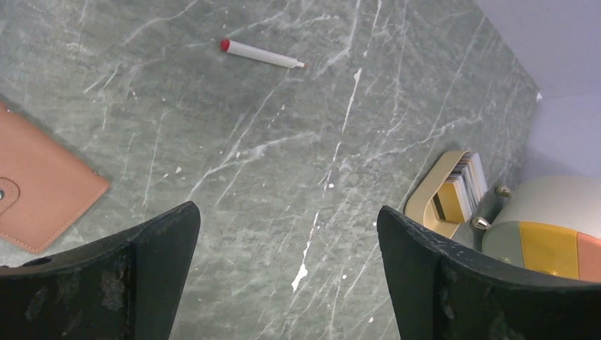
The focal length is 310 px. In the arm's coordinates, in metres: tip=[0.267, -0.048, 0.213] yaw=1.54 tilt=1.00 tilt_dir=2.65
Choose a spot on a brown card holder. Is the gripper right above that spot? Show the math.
Brown card holder: pixel (51, 185)
Going straight down, the gripper lands at: (181, 181)
Offset right in the picture ≈ -0.105 m
Offset up in the picture ≈ 0.001 m
Picture right, in the arm's axes = (cos(yaw), sin(yaw)) = (cos(1.54), sin(1.54)) = (0.031, 1.000)
Picture up, in the arm's axes = (-sin(yaw), cos(yaw)) = (-1.000, 0.031)
Move = offset right × picture right + offset up × picture up = -0.105 × (0.031, 1.000) + 0.001 × (-1.000, 0.031) = (-0.004, -0.105) m
Goal = tip + move = (0.267, -0.048) + (-0.004, -0.105) = (0.263, -0.153) m
Distance to move = √((-0.004)² + (-0.105)²) = 0.105 m
Lined up (within 0.02 m)? 0.105 ≥ 0.02, so no
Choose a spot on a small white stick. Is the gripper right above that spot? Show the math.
Small white stick: pixel (232, 47)
Going straight down, the gripper lands at: (181, 181)
Offset right in the picture ≈ 0.050 m
Offset up in the picture ≈ 0.145 m
Picture right, in the arm's axes = (cos(yaw), sin(yaw)) = (cos(1.54), sin(1.54)) = (0.031, 1.000)
Picture up, in the arm's axes = (-sin(yaw), cos(yaw)) = (-1.000, 0.031)
Move = offset right × picture right + offset up × picture up = 0.050 × (0.031, 1.000) + 0.145 × (-1.000, 0.031) = (-0.143, 0.054) m
Goal = tip + move = (0.267, -0.048) + (-0.143, 0.054) = (0.124, 0.006) m
Distance to move = √((-0.143)² + 0.054²) = 0.153 m
Lined up (within 0.02 m)? 0.153 ≥ 0.02, so no
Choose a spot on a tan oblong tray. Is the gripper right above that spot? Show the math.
Tan oblong tray: pixel (420, 209)
Going straight down, the gripper lands at: (181, 181)
Offset right in the picture ≈ 0.361 m
Offset up in the picture ≈ -0.052 m
Picture right, in the arm's axes = (cos(yaw), sin(yaw)) = (cos(1.54), sin(1.54)) = (0.031, 1.000)
Picture up, in the arm's axes = (-sin(yaw), cos(yaw)) = (-1.000, 0.031)
Move = offset right × picture right + offset up × picture up = 0.361 × (0.031, 1.000) + (-0.052) × (-1.000, 0.031) = (0.063, 0.359) m
Goal = tip + move = (0.267, -0.048) + (0.063, 0.359) = (0.330, 0.311) m
Distance to move = √(0.063² + 0.359²) = 0.364 m
Lined up (within 0.02 m)? 0.364 ≥ 0.02, so no
